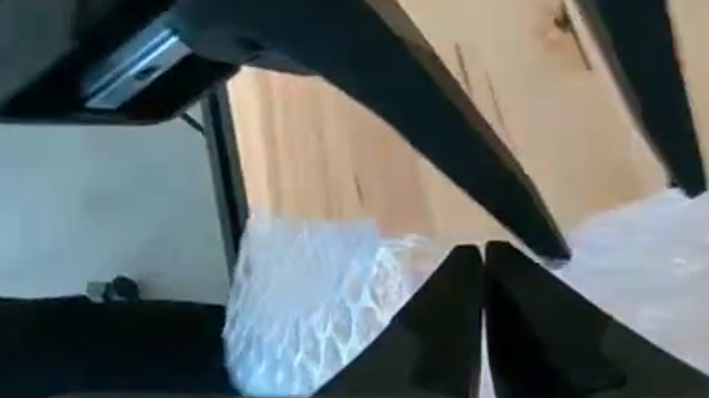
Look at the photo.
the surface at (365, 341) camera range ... 10.6 inches.
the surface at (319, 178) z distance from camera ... 11.9 inches.
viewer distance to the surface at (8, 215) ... 59.6 inches.
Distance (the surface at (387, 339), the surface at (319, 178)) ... 9.3 inches.
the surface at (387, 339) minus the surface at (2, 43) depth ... -2.2 inches.
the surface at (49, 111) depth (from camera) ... 5.3 inches.
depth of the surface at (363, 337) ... 10.7 inches.
